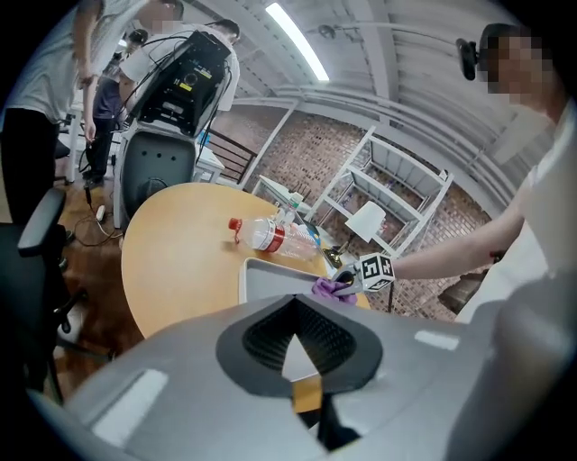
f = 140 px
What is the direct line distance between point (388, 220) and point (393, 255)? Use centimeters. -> Estimated: 69.8 centimeters.
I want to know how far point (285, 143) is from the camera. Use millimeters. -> Approximately 2537 millimeters.
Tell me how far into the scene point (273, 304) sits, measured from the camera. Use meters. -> About 0.089 meters from the camera.
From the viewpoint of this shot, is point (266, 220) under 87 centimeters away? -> yep
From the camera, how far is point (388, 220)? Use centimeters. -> The camera is 156.0 centimeters from point (388, 220).
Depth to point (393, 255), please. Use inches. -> Looks like 41.9 inches.
